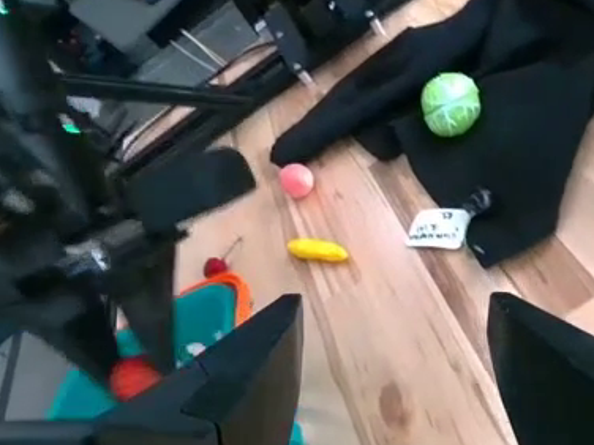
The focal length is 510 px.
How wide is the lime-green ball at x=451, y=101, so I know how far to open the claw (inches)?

For the lime-green ball at x=451, y=101, the width is 1.9 in.

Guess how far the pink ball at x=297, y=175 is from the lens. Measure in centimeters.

The camera sees the pink ball at x=297, y=175 at a depth of 50.0 cm.

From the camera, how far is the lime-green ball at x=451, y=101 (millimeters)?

Seen from the camera, the lime-green ball at x=451, y=101 lies at a depth of 424 mm.

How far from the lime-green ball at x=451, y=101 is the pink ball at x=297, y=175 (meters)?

A straight line from the pink ball at x=297, y=175 to the lime-green ball at x=451, y=101 would be 0.164 m long.

